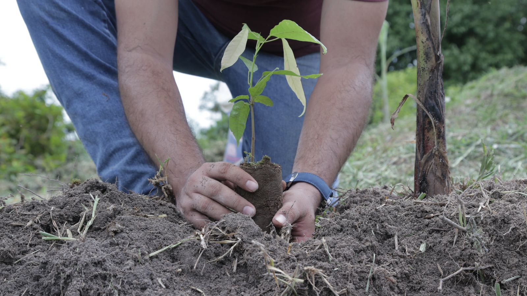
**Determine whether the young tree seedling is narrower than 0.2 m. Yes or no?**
yes

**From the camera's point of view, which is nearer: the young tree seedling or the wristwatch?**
the young tree seedling

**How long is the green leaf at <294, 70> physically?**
0.098 m

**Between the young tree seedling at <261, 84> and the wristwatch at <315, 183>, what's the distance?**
0.193 m

